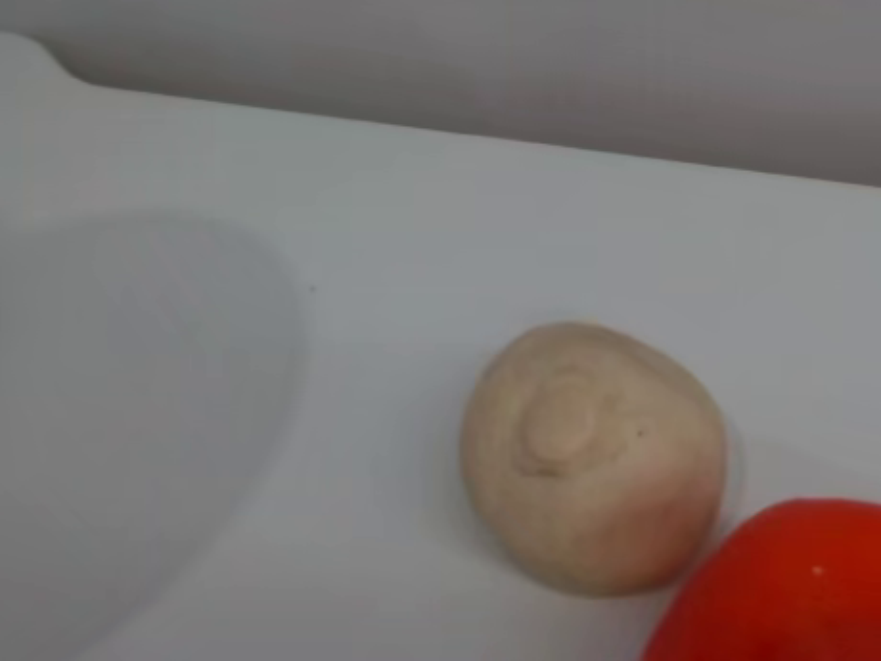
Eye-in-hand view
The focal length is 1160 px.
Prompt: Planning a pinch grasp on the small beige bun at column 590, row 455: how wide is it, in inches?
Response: 2.4 in

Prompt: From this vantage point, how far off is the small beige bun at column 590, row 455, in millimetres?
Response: 247 mm

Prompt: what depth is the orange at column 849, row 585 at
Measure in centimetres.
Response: 22.1 cm

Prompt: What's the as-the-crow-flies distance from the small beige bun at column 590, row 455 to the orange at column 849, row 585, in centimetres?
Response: 5.9 cm

